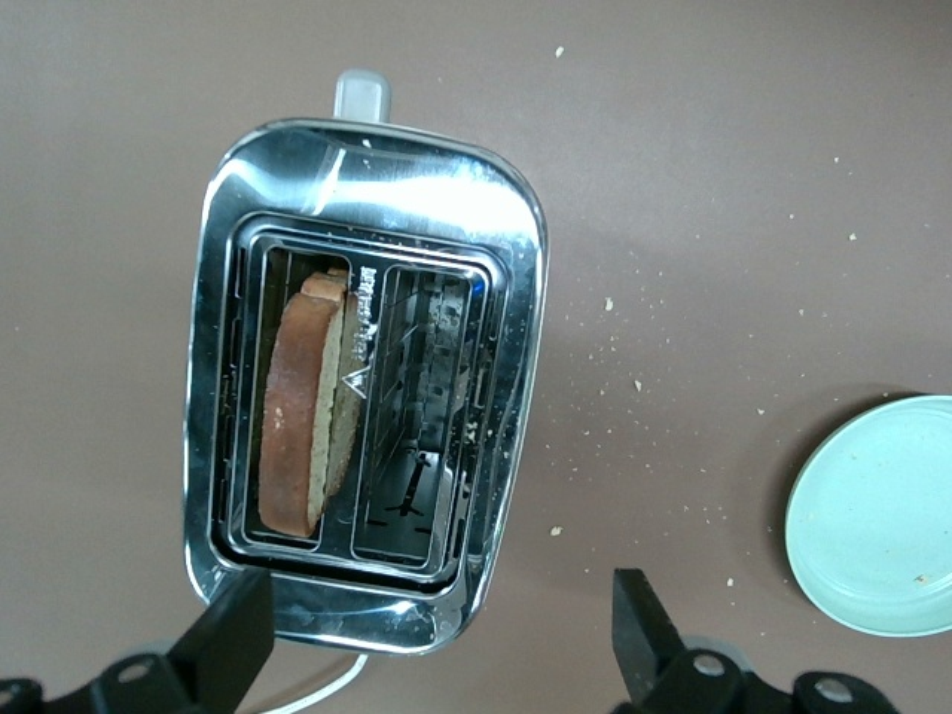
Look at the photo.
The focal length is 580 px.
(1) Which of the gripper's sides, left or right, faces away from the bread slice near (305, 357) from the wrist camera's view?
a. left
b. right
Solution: b.
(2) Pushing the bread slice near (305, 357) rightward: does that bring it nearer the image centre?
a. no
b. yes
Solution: b.
